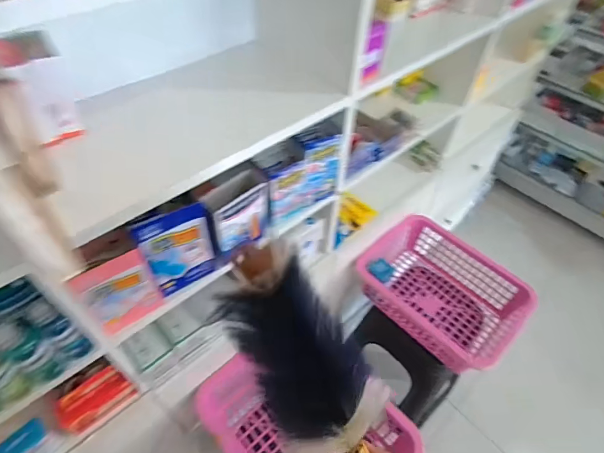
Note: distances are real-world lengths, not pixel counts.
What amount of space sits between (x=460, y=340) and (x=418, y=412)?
0.314m

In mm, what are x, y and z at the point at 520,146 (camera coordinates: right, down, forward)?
(1190, -435, 2023)

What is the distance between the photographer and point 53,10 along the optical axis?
27.1 centimetres

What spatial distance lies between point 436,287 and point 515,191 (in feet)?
4.022

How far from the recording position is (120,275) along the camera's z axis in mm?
494

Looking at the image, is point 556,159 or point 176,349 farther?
point 556,159

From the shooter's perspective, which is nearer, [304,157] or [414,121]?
[304,157]

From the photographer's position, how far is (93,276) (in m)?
0.467

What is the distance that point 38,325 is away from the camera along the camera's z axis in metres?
0.453

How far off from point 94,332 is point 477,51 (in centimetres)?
98.3

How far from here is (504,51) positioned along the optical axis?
104.1 centimetres

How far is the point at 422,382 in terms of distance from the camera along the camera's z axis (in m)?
1.097

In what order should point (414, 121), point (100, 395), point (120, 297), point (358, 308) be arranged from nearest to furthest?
1. point (120, 297)
2. point (100, 395)
3. point (414, 121)
4. point (358, 308)

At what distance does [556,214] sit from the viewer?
1.926m

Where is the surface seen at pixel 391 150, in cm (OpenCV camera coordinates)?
(19.8, -16.9, 82.5)

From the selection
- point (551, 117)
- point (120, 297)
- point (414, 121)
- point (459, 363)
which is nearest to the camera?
point (120, 297)

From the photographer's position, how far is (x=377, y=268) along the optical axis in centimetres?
103.6

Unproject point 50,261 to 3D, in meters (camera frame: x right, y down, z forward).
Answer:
(-0.234, 0.033, 0.345)

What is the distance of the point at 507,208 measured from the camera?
6.761 ft

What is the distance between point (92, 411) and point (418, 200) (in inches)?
40.69

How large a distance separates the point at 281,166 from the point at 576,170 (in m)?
2.017

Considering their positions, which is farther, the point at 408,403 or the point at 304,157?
the point at 408,403

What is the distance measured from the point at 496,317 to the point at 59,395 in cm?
106.5
